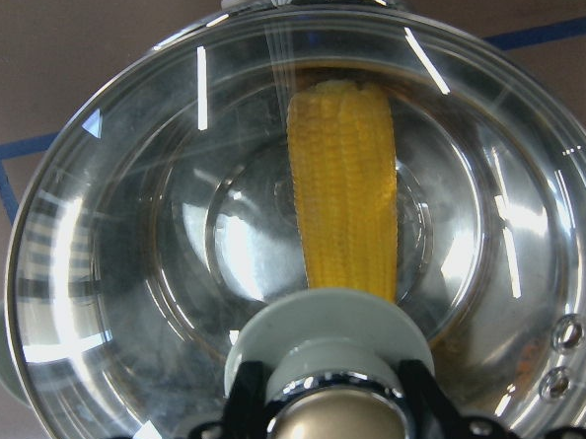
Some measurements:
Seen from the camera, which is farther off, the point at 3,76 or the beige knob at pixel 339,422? The point at 3,76 is more distant.
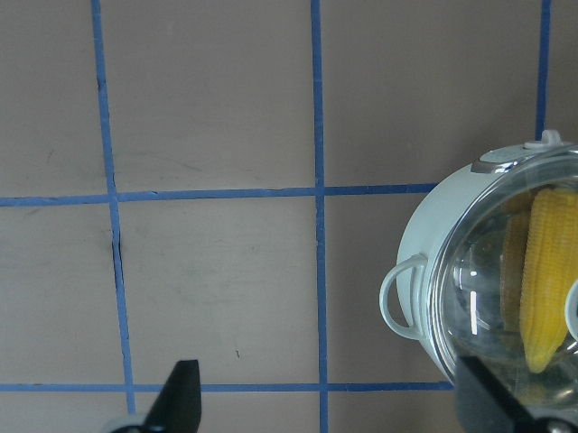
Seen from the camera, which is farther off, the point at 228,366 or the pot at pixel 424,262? The point at 228,366 is more distant.
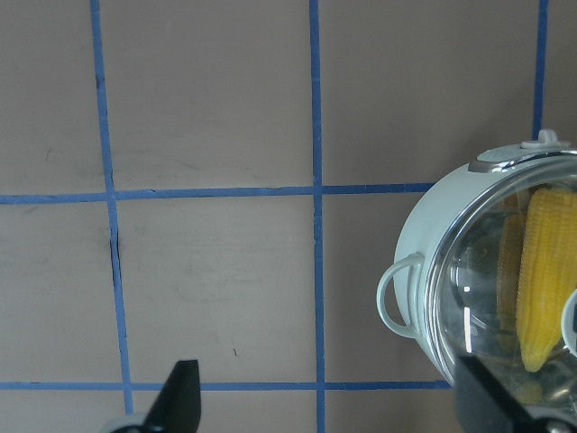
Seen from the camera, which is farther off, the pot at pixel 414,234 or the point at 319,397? The point at 319,397 is more distant.
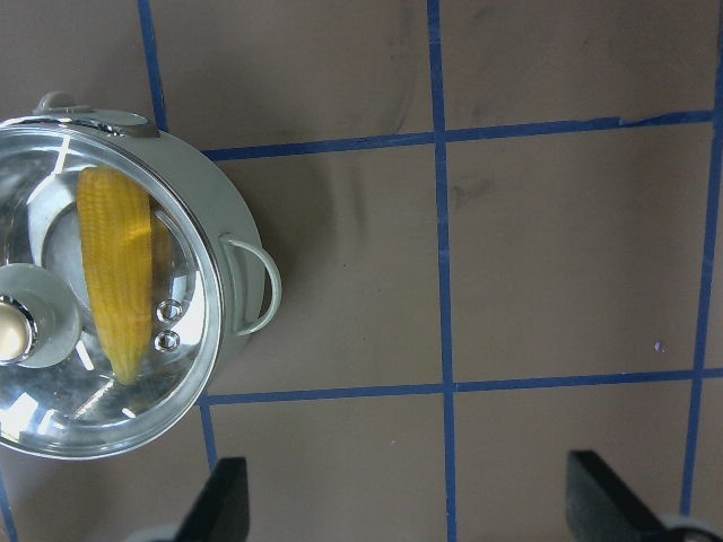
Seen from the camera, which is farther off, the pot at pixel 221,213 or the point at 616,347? The point at 616,347 is more distant.
